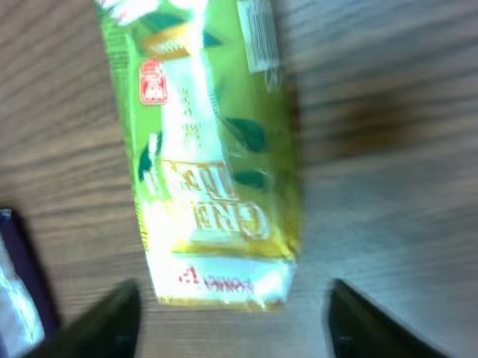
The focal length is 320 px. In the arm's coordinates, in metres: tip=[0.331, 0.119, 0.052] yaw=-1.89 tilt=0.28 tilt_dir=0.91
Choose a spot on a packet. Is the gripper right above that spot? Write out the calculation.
Packet: pixel (206, 149)
Going straight down, the gripper lands at: (248, 258)
Gap right in the picture ~ -0.015 m
Gap up in the picture ~ 0.038 m
Picture right, in the arm's axes = (cos(yaw), sin(yaw)) = (cos(-1.89), sin(-1.89)) = (-0.314, -0.949)
Picture up, in the arm's axes = (-sin(yaw), cos(yaw)) = (0.949, -0.314)
Move = gap right * picture right + gap up * picture up = -0.015 * (-0.314, -0.949) + 0.038 * (0.949, -0.314) = (0.041, 0.002) m
Target = tip + move = (0.331, 0.119) + (0.041, 0.002) = (0.372, 0.121) m
Distance to move = sqrt(0.041**2 + 0.002**2) = 0.041 m
Lined up (within 0.02 m)? 0.041 >= 0.02, so no
